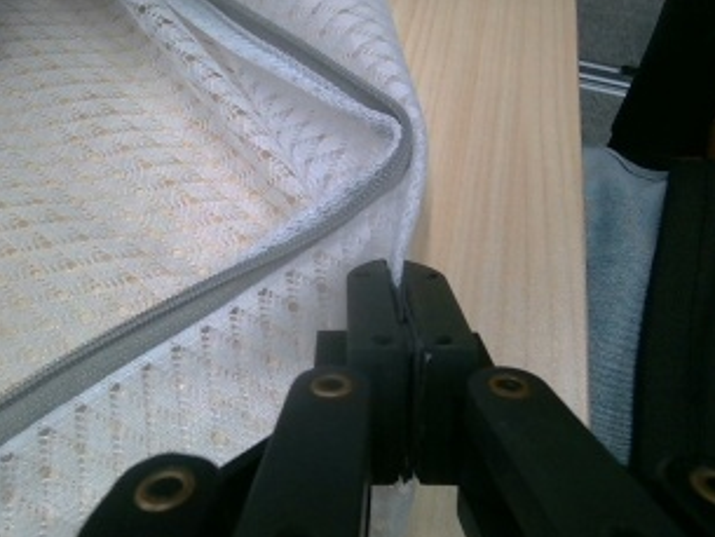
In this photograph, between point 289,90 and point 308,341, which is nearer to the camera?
point 308,341

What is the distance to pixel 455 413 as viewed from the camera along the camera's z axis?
0.073 metres

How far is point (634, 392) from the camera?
0.539 feet

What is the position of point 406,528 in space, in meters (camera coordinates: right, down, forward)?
(0.009, 0.047, 0.091)

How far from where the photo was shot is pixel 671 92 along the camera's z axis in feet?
1.214

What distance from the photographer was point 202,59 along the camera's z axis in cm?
14.6

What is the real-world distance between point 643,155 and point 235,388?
1.378 feet

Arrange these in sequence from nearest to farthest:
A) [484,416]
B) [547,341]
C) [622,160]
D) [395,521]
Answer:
[484,416]
[395,521]
[547,341]
[622,160]

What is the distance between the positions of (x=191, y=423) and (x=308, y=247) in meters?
0.041

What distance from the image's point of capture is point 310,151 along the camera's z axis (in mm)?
130

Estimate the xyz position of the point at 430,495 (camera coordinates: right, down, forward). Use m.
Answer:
(0.014, 0.043, 0.096)

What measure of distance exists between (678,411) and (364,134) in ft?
0.422

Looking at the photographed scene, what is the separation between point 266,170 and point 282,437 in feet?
0.303

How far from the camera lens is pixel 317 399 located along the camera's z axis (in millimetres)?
64

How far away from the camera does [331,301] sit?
0.103 m

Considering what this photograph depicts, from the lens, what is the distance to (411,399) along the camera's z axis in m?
0.075

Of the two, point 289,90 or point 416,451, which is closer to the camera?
point 416,451

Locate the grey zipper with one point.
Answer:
[198, 296]
